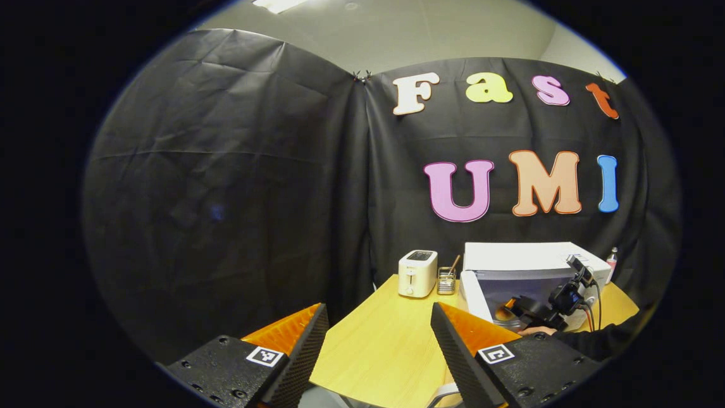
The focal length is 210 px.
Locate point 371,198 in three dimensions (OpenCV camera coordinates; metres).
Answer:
(0.046, -0.031, 1.088)

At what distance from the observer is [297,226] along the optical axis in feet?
2.25

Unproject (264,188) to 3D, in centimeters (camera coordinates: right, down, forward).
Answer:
(-30.8, -6.0, 58.4)

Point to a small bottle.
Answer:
[612,259]

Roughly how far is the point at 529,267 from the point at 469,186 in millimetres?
559

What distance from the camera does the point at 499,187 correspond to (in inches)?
28.45

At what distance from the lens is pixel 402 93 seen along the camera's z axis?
1.01 metres

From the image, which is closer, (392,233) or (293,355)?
(293,355)

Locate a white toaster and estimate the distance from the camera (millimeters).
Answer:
[417, 273], 647 millimeters

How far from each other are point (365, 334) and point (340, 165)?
2.590ft

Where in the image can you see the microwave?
[530, 256]

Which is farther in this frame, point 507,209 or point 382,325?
point 507,209

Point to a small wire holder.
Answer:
[445,279]

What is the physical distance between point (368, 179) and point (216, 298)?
3.095 ft

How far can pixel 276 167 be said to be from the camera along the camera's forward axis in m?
0.62

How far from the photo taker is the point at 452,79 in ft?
2.73

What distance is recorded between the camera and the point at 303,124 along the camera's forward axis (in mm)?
732

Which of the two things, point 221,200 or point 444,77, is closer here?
point 221,200

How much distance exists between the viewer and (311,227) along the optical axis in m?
0.74

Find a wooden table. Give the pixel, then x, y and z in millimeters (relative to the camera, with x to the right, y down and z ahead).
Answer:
[379,345], at (36, 414, 401)

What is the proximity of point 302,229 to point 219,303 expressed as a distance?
421mm

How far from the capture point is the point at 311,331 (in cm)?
9.8
